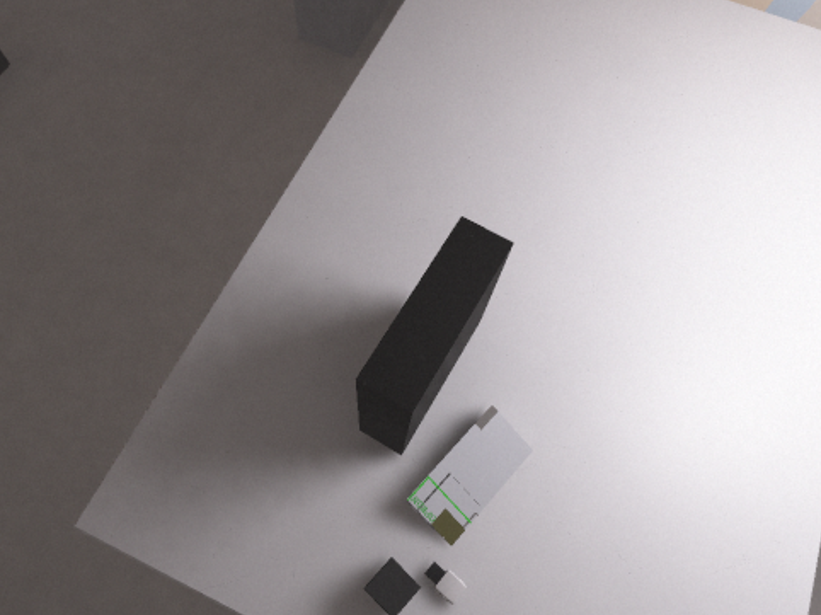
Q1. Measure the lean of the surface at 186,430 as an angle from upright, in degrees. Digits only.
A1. 90

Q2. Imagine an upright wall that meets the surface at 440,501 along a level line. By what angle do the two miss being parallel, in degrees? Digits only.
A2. 68

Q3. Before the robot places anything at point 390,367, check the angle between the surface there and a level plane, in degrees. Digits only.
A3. 0

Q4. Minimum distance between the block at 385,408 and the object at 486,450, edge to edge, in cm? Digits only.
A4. 3

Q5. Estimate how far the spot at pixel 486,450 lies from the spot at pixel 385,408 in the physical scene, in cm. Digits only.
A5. 14

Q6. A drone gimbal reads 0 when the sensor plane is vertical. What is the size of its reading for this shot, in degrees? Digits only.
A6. 65

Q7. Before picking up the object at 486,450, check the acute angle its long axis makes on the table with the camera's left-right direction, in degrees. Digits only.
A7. 48

